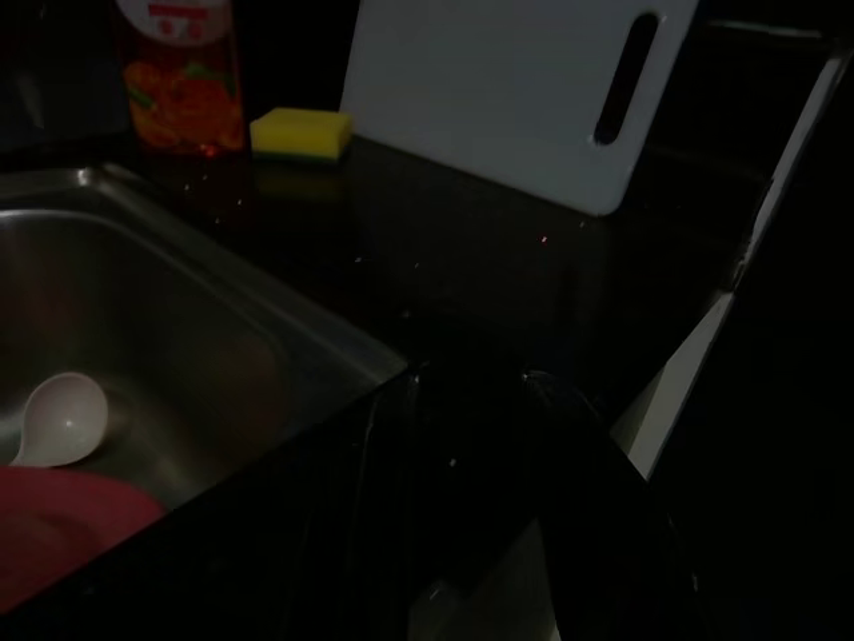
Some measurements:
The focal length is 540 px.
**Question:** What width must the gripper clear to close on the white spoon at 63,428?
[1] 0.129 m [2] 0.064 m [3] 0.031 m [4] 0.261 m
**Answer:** 2

